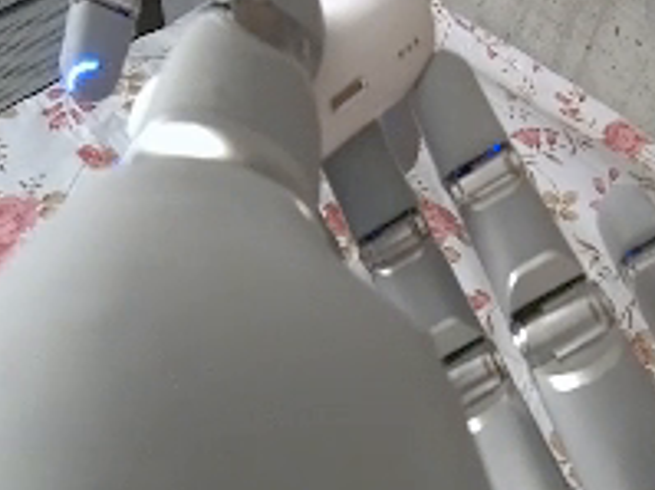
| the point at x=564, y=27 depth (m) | 1.032 |
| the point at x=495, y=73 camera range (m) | 0.990 |
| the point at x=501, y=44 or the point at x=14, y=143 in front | point at x=14, y=143 |
